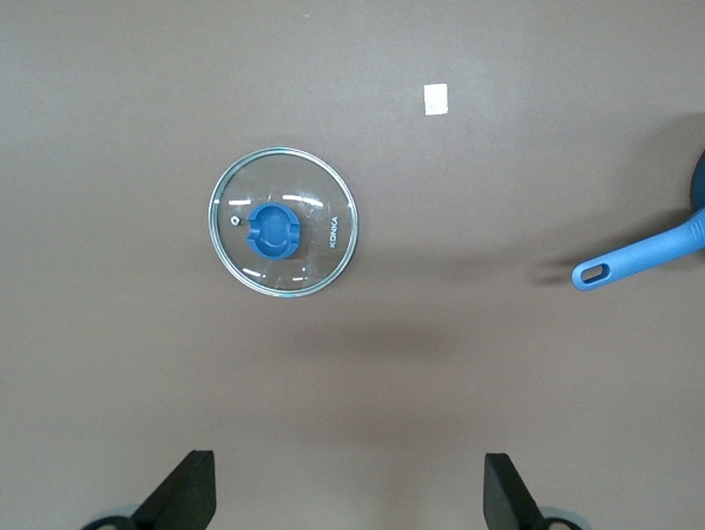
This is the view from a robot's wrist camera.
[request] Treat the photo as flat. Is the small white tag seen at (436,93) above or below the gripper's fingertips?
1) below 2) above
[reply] 2
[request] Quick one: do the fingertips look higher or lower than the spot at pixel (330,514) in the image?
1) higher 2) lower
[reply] 1
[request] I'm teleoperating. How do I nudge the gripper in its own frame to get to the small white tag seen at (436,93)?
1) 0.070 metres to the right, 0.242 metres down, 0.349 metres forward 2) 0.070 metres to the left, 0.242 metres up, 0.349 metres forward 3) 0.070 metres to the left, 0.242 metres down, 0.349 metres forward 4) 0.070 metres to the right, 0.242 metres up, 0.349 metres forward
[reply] 4
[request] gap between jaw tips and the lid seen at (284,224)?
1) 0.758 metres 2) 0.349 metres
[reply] 2
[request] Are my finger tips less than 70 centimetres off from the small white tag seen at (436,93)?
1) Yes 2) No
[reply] 1
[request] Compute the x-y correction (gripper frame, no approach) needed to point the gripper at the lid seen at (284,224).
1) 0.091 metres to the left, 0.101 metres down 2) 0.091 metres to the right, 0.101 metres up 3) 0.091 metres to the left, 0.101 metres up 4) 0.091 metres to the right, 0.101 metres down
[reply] 3
